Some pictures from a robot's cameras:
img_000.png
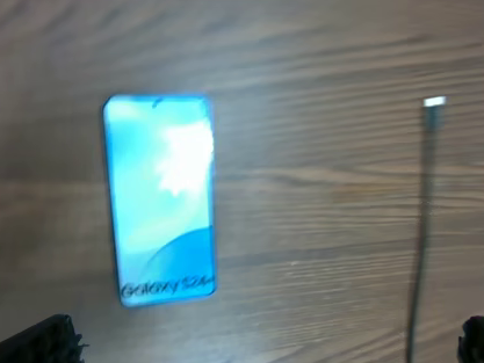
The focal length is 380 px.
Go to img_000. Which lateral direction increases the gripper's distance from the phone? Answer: right
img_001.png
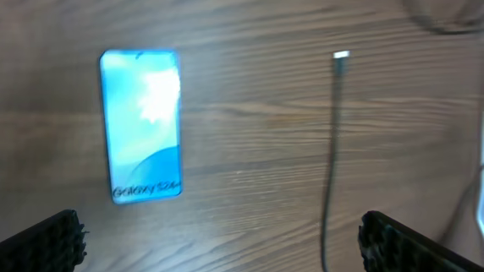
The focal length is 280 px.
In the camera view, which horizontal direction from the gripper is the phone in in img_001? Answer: left
